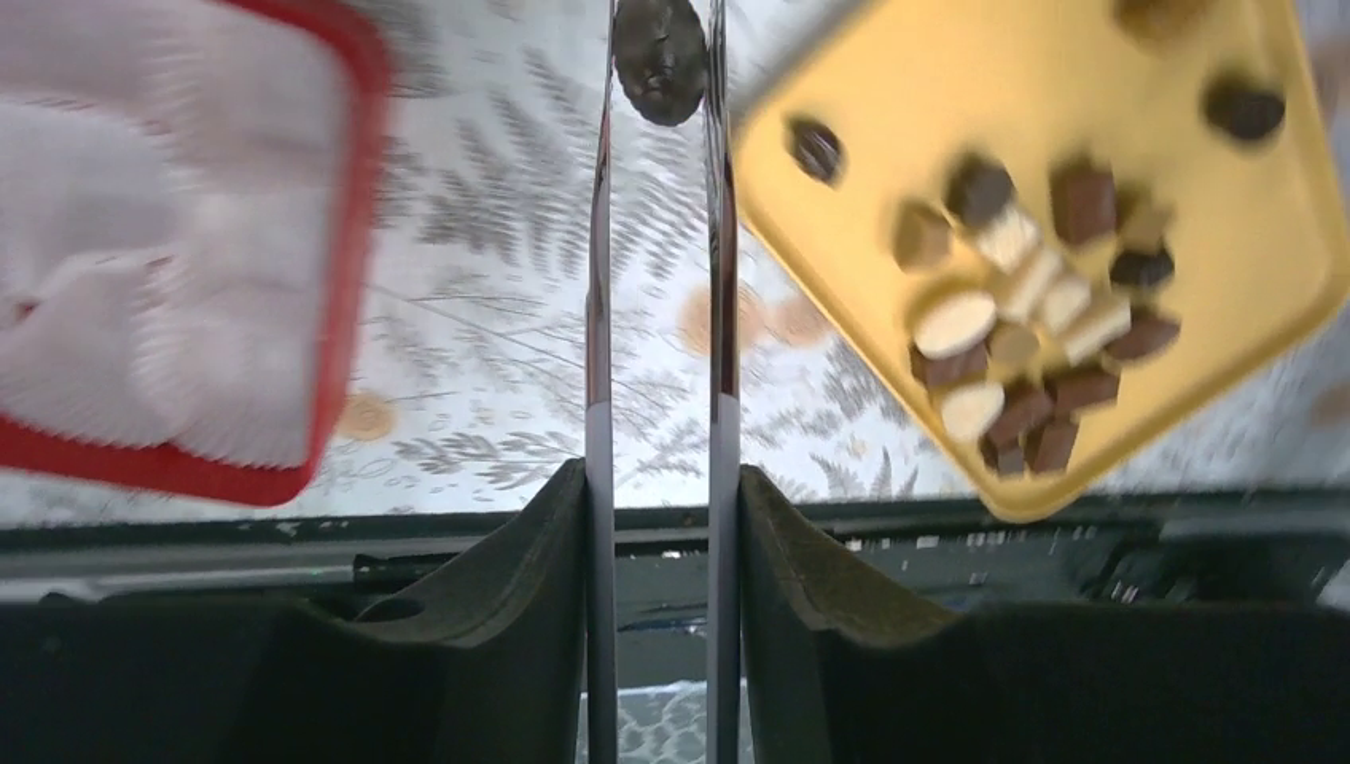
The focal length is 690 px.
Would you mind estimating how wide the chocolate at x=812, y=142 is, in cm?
Around 2.1cm across.
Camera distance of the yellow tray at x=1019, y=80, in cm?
Estimated at 28.5cm.
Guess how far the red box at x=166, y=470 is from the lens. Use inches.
10.6in.
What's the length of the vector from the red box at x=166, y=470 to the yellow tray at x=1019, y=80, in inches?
About 15.1in, straight-line.
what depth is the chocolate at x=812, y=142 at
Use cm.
Close to 27.5cm.
